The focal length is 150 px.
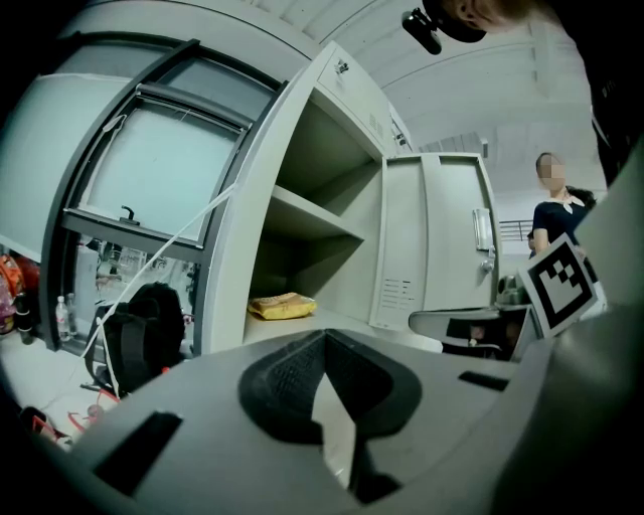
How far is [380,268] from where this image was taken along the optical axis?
0.31 metres

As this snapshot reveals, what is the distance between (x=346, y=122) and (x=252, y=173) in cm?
27.7

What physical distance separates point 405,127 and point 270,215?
0.81 metres

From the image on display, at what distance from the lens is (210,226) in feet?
2.11

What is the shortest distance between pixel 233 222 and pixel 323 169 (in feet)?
1.47

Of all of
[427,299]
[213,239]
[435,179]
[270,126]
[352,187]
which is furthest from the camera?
[213,239]

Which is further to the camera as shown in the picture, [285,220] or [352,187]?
[352,187]

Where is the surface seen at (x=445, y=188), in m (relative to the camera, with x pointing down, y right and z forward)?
(-0.156, 0.279, 0.273)

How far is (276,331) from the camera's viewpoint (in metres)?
0.19

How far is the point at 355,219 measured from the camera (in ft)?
1.34

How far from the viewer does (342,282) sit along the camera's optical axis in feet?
1.28

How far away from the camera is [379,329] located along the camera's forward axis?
0.29 meters

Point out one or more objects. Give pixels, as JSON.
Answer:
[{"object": "large framed window", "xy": [161, 171]}]

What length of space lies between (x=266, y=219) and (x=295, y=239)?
8.02 inches

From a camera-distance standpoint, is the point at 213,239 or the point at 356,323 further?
the point at 213,239

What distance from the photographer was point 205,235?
0.64 metres

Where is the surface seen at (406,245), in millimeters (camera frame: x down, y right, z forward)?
(-23, 175, 295)

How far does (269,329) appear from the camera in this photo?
0.624 feet
